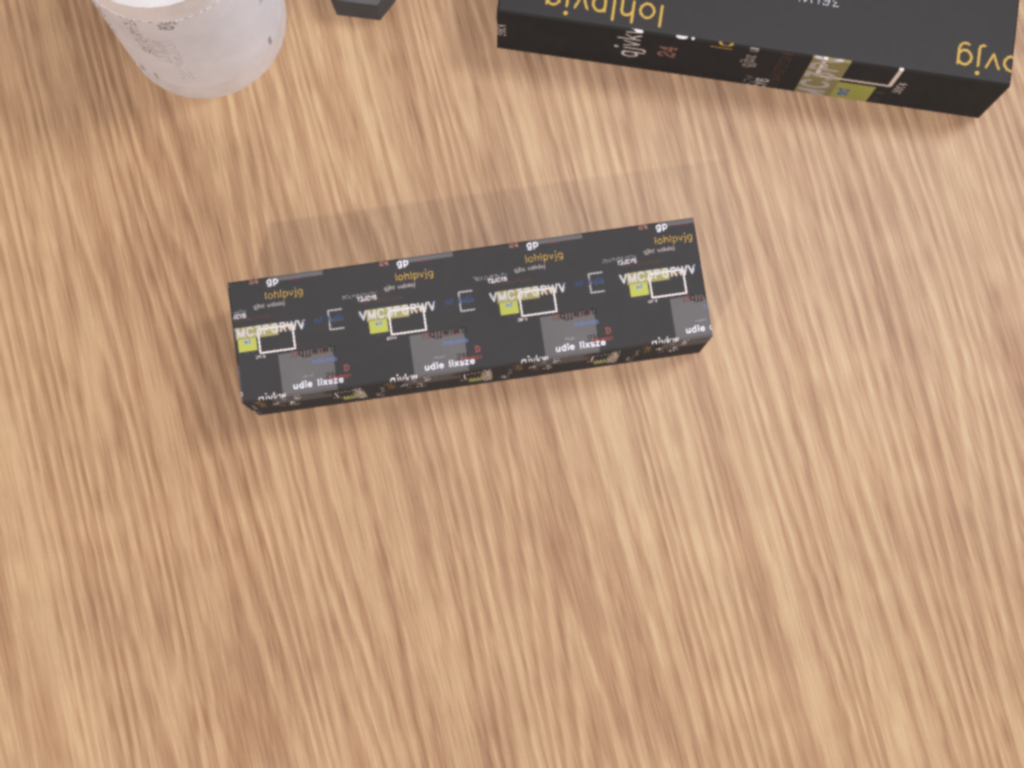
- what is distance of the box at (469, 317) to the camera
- Approximately 58.2 cm
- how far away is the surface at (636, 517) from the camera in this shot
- Approximately 61.4 cm
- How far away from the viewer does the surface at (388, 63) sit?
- Approximately 64.0 cm
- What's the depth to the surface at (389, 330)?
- Approximately 58.1 cm
